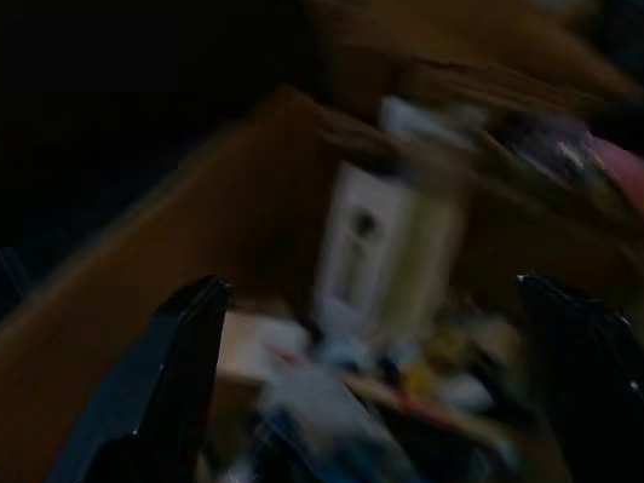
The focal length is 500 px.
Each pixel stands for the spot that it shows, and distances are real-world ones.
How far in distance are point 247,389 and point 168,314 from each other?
29.1cm

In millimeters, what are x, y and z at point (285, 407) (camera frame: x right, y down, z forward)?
(-25, 113, 344)

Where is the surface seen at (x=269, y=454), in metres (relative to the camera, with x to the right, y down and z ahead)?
(-0.035, 0.141, 0.333)

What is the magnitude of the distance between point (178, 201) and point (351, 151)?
132mm

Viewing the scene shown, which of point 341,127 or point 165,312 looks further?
point 341,127

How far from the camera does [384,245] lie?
363mm

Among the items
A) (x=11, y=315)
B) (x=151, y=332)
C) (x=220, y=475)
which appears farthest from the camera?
(x=220, y=475)

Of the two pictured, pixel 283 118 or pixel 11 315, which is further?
pixel 283 118

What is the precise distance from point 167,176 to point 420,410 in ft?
0.79

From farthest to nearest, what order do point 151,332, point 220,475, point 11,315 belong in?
point 220,475, point 11,315, point 151,332

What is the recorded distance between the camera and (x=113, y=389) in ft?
0.24

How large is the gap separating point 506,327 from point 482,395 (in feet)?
0.23

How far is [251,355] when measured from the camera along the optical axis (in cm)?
36.5

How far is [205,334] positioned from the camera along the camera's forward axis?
0.10 meters

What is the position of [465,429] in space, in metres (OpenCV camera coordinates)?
(0.099, 0.129, 0.340)

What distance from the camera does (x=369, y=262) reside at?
0.37 m

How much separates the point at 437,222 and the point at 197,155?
6.73 inches

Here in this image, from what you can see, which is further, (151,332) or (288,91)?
(288,91)

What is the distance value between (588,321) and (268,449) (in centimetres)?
29.2

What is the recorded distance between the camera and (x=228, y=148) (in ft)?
1.12

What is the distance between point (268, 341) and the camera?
1.207ft

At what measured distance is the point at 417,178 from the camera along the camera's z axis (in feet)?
1.12

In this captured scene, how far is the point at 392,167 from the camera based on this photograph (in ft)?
1.15
